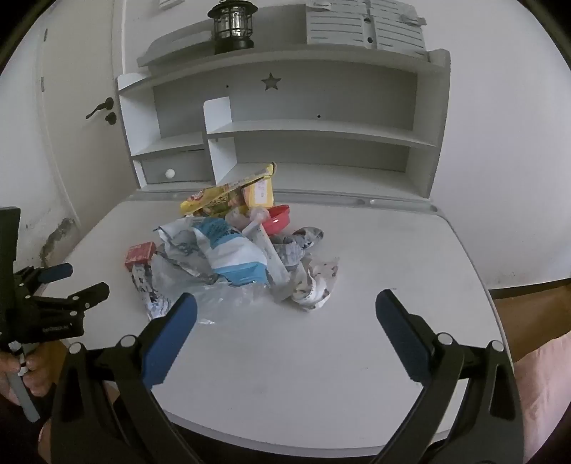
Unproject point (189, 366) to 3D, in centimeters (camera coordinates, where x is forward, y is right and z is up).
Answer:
(17.7, -9.8, -13.2)

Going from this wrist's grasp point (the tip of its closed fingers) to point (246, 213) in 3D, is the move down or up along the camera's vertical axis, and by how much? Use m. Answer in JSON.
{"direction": "up", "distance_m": 0.067}

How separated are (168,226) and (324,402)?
0.780ft

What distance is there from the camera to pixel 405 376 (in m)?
0.157

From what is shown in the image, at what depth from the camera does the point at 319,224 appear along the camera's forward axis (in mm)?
354

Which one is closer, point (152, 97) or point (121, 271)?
point (121, 271)

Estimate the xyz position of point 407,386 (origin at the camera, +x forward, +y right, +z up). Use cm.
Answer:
(14.8, 11.6, -14.4)

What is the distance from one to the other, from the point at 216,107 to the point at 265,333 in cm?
46.8

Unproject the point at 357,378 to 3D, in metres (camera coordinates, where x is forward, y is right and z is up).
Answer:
(0.165, 0.066, -0.133)

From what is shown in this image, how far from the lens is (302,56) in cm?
35.6

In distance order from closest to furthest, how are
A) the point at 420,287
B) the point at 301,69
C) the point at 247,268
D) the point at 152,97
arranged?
the point at 247,268
the point at 420,287
the point at 301,69
the point at 152,97

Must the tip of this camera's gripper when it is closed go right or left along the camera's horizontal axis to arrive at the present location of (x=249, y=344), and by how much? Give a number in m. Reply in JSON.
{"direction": "left", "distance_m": 0.038}

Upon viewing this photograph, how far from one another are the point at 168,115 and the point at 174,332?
2.193 feet

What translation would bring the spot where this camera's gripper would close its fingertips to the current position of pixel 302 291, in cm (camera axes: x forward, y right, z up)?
(9.5, 1.5, -2.3)

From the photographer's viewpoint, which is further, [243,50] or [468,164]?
[468,164]

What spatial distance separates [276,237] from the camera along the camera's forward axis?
27.5 centimetres

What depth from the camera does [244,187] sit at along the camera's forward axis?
286mm

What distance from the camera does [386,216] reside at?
367mm

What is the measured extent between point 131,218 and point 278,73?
1.589 feet

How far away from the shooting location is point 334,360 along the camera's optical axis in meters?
0.182

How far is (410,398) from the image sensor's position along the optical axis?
0.138 metres

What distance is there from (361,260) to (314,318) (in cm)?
11.1

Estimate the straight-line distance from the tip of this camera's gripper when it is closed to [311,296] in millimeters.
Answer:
96

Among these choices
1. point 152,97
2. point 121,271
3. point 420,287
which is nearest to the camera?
point 420,287

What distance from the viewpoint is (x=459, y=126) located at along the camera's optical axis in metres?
0.444

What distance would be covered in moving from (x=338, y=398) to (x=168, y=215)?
42.0 cm
